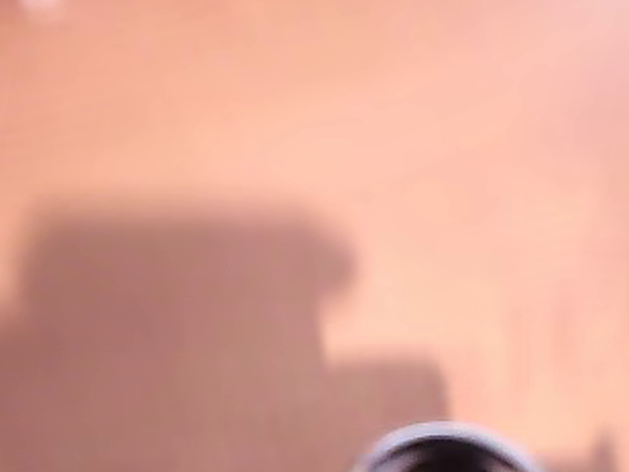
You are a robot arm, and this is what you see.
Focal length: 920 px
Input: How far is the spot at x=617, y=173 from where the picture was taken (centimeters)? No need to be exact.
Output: about 31 centimetres
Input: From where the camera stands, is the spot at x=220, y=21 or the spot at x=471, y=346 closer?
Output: the spot at x=471, y=346
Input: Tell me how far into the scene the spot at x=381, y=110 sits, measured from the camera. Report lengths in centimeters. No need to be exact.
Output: about 32 centimetres
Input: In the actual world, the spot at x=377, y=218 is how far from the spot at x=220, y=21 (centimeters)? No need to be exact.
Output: about 9 centimetres
